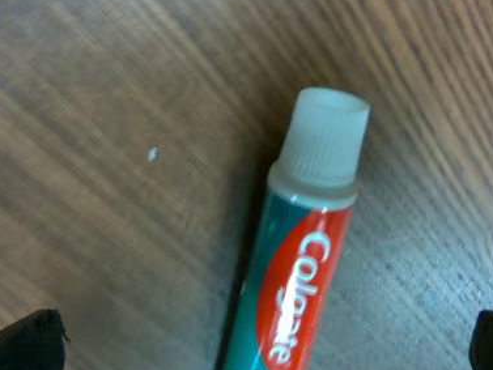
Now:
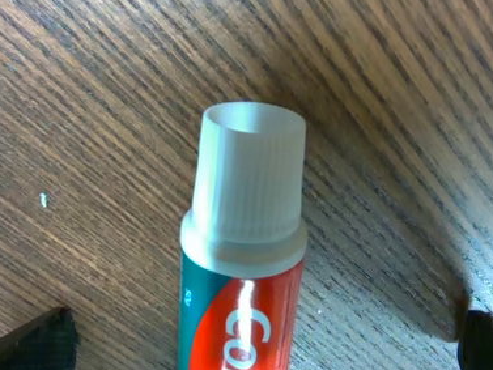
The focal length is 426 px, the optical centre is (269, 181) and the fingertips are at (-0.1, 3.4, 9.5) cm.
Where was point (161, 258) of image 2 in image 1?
[234, 205]
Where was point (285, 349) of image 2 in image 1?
[332, 272]
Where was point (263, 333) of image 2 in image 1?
[324, 253]
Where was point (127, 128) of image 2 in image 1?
[227, 103]
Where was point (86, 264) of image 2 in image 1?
[176, 206]
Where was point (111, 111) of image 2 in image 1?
[218, 89]
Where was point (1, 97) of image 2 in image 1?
[137, 72]
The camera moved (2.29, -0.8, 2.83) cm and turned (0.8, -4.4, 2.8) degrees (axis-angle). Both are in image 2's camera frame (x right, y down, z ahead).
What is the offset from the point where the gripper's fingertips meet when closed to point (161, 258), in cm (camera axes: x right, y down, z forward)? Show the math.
Match in image 1: (234, 205)
Lens distortion: small
Without the rotation = (234, 205) rotated by (-0.8, 4.4, -2.8) degrees = (268, 212)
Shift in x = 268 - 161 = 107 px
Pixels from centre = 268 - 269 = -1 px
Depth = (focal length × move right - pixels from centre × move ahead) / shift = (426 × 2.29 - (-1) × 2.83) / 107 = (975.54 - (-2.83)) / 107 = 978.37 / 107 = 9.1 cm
Right of the camera = (x - centre x) × depth / focal length = (161 - 269) × 9.1 / 426 = -2.3 cm
Down from the camera = (y - centre y) × depth / focal length = (258 - 181) × 9.1 / 426 = 1.6 cm
From the fingertips = (right, down, depth) - fingertips = (-2.3, 1.6, 9.1) - (-0.1, 3.4, 9.5) = (-2.2, -1.8, -0.4) cm
Would the fingertips close on that exact spot? maybe
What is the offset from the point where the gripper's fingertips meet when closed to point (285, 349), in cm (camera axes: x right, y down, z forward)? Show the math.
Match in image 1: (332, 272)
Lens distortion: small
Without the rotation = (332, 272) rotated by (-0.8, 4.4, -2.8) degrees = (371, 276)
Shift in x = 371 - 285 = 86 px
Pixels from centre = 371 - 269 = 102 px
Depth = (focal length × move right - pixels from centre × move ahead) / shift = (426 × 2.29 - 102 × 2.83) / 86 = (975.54 - 288.66) / 86 = 686.88 / 86 = 8.0 cm
Right of the camera = (x - centre x) × depth / focal length = (285 - 269) × 8.0 / 426 = 0.3 cm
Down from the camera = (y - centre y) × depth / focal length = (349 - 181) × 8.0 / 426 = 3.2 cm
From the fingertips = (right, down, depth) - fingertips = (0.3, 3.2, 8.0) - (-0.1, 3.4, 9.5) = (0.4, -0.2, -1.5) cm
Would the fingertips close on that exact spot? yes
